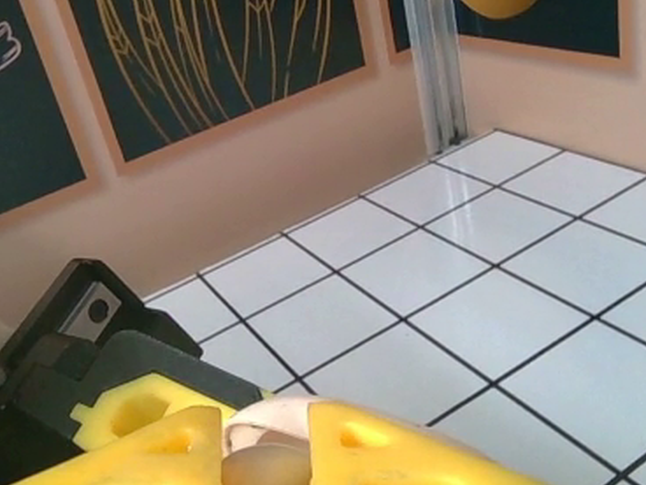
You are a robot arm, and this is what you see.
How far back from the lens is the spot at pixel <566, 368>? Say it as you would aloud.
Twenty inches
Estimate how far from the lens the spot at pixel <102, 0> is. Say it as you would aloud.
Twenty-five inches
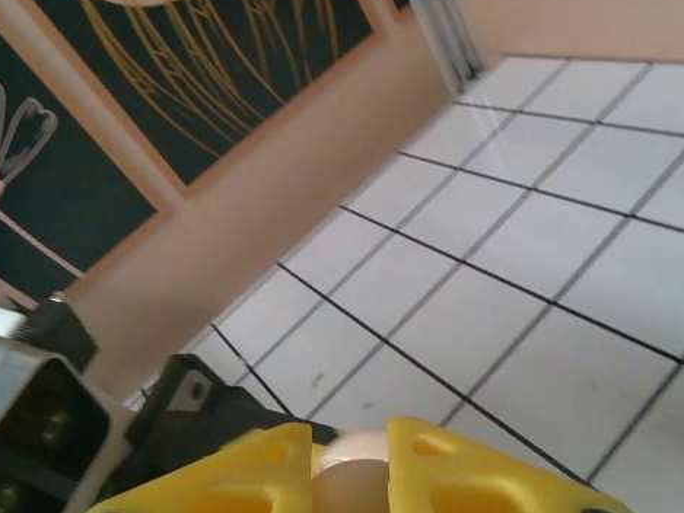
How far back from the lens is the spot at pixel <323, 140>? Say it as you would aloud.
Twenty-nine inches
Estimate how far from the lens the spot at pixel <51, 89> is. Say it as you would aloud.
Twenty-two inches
